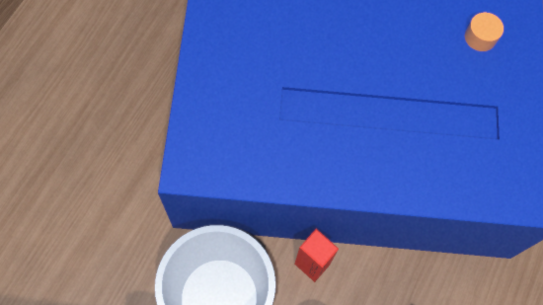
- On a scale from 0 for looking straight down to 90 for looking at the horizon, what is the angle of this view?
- 20 deg
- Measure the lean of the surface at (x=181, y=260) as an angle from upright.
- 7 deg
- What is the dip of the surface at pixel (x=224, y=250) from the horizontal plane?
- 81 deg
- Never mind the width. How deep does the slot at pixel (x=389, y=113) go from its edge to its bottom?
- 0.3 cm
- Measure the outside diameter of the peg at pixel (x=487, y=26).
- 1.9 cm
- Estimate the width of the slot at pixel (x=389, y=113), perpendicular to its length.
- 2.0 cm
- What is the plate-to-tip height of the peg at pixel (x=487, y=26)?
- 1.2 cm
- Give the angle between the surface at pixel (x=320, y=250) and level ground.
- 0 deg
